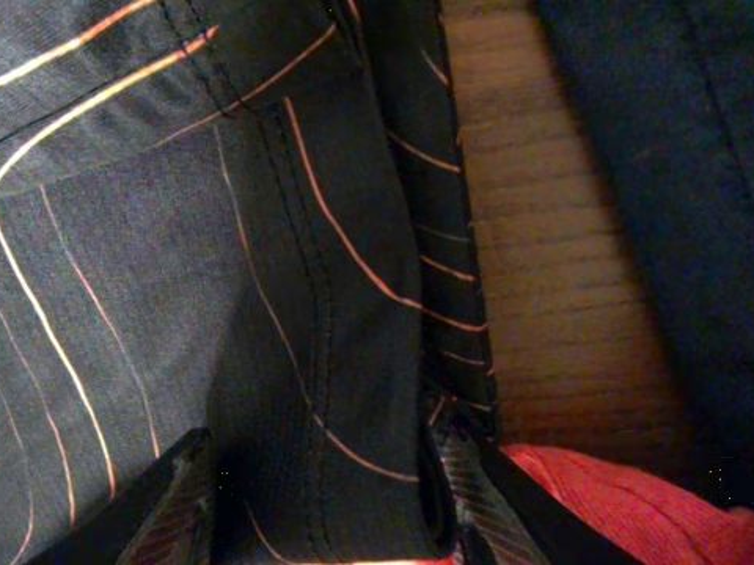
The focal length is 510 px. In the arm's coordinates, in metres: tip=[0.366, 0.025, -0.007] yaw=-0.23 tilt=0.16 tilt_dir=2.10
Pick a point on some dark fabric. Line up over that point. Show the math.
Dark fabric: at (699, 77)
Going straight down, the gripper lands at: (325, 467)
Offset right in the image ≈ 0.049 m
Offset up in the image ≈ 0.067 m
Image right, in the arm's axes = (cos(yaw), sin(yaw)) = (cos(-0.23), sin(-0.23)) = (0.974, -0.228)
Image up, in the arm's axes = (-sin(yaw), cos(yaw)) = (0.228, 0.974)
Move = offset right × image right + offset up × image up = 0.049 × (0.974, -0.228) + 0.067 × (0.228, 0.974) = (0.063, 0.054) m
Target = tip + move = (0.366, 0.025) + (0.063, 0.054) = (0.429, 0.079) m
Length of the move = √(0.063² + 0.054²) = 0.083 m
Lined up before moving (within 0.02 m)? 0.083 ≥ 0.02, so no
